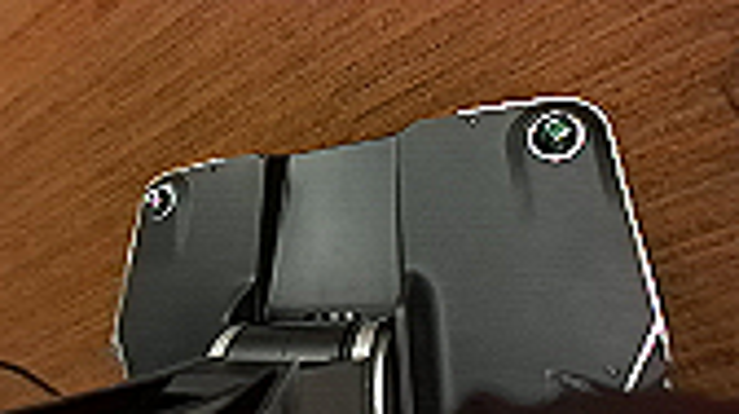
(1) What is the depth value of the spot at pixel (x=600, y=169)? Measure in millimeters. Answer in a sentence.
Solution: Seen from the camera, the spot at pixel (x=600, y=169) lies at a depth of 391 mm.
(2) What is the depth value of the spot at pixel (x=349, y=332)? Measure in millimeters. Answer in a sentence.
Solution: Seen from the camera, the spot at pixel (x=349, y=332) lies at a depth of 364 mm.
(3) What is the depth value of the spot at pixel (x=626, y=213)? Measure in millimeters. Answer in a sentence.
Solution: Seen from the camera, the spot at pixel (x=626, y=213) lies at a depth of 376 mm.
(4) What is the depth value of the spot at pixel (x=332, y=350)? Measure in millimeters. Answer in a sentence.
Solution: Seen from the camera, the spot at pixel (x=332, y=350) lies at a depth of 346 mm.
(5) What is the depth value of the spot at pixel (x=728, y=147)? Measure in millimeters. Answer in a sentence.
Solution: Seen from the camera, the spot at pixel (x=728, y=147) lies at a depth of 564 mm.
